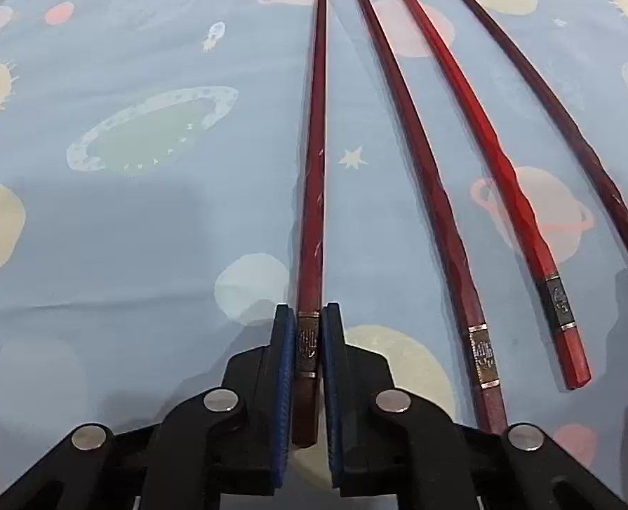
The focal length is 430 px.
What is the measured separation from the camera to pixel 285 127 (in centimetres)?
16.1

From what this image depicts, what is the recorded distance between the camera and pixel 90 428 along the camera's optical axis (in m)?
0.070

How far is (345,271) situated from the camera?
0.138 meters

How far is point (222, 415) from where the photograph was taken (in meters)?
0.077

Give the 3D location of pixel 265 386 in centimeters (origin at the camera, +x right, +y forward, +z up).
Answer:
(-1.0, 9.1, -2.9)

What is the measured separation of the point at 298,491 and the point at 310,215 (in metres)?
0.088

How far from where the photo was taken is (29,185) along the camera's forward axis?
14.9 centimetres

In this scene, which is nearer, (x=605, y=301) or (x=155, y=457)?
(x=155, y=457)

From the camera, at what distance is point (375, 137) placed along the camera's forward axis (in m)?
0.160

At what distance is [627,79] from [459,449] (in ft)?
0.760

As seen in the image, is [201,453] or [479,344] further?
[479,344]

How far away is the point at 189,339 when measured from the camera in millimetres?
128

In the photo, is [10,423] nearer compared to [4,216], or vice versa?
[10,423]

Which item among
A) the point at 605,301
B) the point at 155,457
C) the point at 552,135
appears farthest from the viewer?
the point at 552,135

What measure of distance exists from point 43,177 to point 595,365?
0.729ft

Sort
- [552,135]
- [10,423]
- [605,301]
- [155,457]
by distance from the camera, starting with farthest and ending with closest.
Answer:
[552,135]
[605,301]
[10,423]
[155,457]

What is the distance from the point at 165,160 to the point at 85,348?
7.6 centimetres

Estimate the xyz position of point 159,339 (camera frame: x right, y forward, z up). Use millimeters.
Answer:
(-48, 128, -28)

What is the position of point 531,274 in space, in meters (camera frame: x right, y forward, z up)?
(0.076, 0.138, -0.009)

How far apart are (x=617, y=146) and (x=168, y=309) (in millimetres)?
203

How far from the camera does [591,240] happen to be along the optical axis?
143 mm

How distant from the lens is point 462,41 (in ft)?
0.607

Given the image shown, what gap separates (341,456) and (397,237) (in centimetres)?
8.5
